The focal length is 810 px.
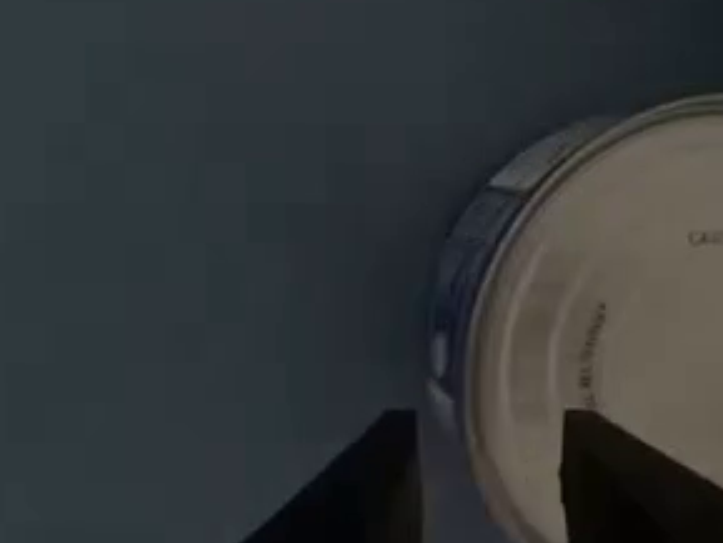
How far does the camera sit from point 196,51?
0.14m

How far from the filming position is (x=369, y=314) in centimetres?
14.7

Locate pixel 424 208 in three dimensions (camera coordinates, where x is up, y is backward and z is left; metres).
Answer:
(0.011, -0.147, -0.012)

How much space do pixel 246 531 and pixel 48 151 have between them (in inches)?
2.94

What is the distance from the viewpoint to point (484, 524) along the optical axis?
0.16m

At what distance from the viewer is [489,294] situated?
0.12 m

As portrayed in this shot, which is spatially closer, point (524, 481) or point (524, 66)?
point (524, 481)

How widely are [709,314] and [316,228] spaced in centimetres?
6.7

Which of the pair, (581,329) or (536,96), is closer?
(581,329)

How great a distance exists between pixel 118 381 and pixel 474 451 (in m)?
0.06

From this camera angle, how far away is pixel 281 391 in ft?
0.48

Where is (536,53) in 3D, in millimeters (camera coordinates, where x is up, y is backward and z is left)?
(39, -146, -32)

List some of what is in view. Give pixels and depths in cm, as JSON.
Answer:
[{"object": "tin", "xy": [696, 324], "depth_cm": 12.6}]

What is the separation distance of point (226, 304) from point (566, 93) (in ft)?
0.24

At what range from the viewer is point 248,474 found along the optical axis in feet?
0.48

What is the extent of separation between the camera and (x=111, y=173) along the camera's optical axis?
13.8 cm

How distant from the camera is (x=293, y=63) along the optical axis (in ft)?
0.46

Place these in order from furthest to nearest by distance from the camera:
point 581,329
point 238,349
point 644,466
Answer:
point 238,349, point 581,329, point 644,466
